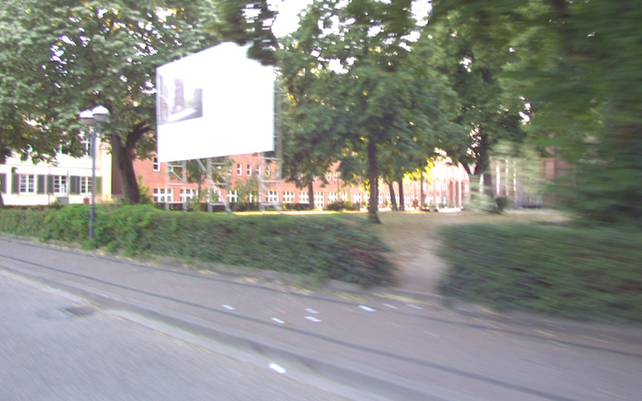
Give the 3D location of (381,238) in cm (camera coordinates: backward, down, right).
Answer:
(-675, 53, 86)

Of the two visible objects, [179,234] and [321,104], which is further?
[321,104]

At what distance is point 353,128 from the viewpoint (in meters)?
16.2

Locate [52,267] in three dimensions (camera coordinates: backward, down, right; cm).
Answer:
(-1026, 140, -582)

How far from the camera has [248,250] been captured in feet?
28.5

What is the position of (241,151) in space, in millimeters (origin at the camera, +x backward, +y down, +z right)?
(-10676, -1085, -1795)

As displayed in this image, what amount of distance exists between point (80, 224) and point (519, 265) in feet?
39.1

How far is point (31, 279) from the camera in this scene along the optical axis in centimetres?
898

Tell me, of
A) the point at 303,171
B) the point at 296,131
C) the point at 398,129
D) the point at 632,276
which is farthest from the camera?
the point at 303,171

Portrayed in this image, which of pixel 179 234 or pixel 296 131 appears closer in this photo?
pixel 179 234

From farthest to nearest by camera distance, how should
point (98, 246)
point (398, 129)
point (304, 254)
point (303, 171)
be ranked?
point (303, 171) → point (398, 129) → point (98, 246) → point (304, 254)

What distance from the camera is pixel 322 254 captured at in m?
7.46

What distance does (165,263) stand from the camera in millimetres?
10373

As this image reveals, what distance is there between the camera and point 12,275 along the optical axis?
9724mm

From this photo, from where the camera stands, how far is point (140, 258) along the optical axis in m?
11.1

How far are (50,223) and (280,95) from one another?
31.4 feet

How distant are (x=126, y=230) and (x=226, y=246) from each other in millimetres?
3613

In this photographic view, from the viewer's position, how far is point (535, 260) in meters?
5.29

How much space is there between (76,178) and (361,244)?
40.9 m

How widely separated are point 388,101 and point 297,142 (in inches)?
130

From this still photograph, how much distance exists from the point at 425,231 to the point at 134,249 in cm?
984

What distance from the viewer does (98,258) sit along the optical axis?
11472 mm
